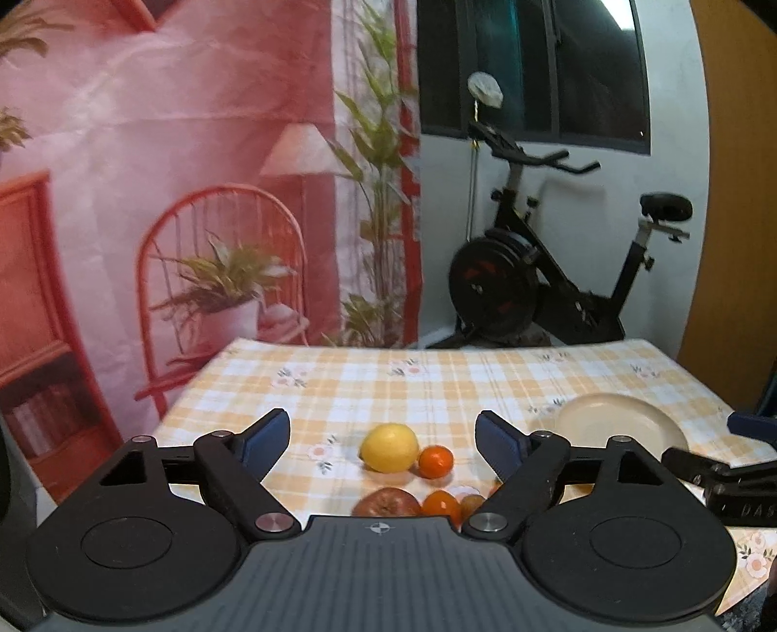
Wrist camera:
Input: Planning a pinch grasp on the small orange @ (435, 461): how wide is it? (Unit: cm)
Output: I'd say 3.9 centimetres.
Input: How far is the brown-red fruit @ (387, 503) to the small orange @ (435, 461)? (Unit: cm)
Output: My estimate is 9.6 centimetres.
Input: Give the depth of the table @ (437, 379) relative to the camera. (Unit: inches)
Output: It's about 22.2 inches away.
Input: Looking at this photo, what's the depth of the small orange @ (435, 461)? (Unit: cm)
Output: Estimated at 36.2 centimetres.
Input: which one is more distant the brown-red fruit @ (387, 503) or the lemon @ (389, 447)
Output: It would be the lemon.
